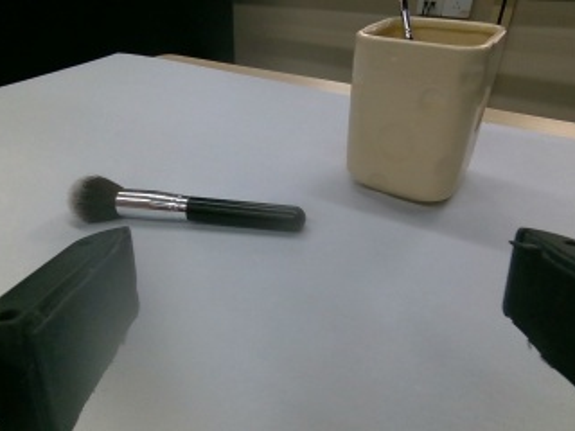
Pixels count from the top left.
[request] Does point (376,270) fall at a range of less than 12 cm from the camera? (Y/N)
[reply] N
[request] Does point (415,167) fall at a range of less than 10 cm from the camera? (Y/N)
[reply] N
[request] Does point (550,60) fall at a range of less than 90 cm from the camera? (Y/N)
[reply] N
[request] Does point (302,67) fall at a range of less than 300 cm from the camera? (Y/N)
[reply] Y
